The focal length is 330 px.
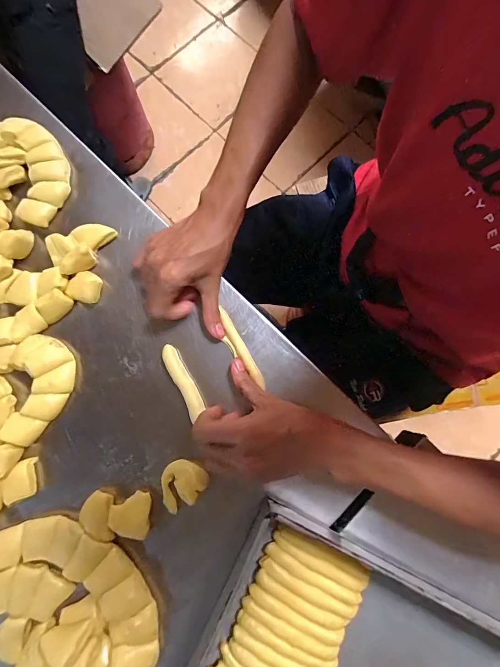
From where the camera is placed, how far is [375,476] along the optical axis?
0.320 metres

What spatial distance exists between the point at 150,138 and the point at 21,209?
107.7 cm

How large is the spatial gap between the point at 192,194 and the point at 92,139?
0.398 meters

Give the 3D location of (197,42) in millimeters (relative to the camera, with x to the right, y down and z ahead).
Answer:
(-225, -1255, 1376)

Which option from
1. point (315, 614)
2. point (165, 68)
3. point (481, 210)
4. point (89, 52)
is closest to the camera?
point (481, 210)

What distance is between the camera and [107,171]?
0.428 metres

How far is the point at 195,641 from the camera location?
0.345 meters

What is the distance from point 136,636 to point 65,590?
0.086 meters

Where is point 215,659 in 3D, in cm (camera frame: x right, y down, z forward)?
(-3.4, 31.5, 33.9)

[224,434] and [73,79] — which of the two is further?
[73,79]

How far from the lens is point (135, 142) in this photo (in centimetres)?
121.6

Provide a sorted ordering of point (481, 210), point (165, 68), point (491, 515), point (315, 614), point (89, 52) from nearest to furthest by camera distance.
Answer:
point (481, 210), point (491, 515), point (315, 614), point (89, 52), point (165, 68)

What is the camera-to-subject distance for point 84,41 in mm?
756

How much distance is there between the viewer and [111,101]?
0.957 metres

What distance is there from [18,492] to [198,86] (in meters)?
1.560

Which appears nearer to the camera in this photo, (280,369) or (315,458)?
(315,458)

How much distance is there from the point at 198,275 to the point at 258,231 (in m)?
0.223

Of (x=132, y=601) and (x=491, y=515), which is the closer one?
(x=491, y=515)

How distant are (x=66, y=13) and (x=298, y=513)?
1.079 metres

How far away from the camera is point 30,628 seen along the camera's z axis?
13.46 inches

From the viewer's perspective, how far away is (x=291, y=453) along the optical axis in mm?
319

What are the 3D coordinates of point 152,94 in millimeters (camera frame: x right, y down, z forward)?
(-398, -977, 1315)

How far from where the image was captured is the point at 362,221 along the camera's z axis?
18.07 inches
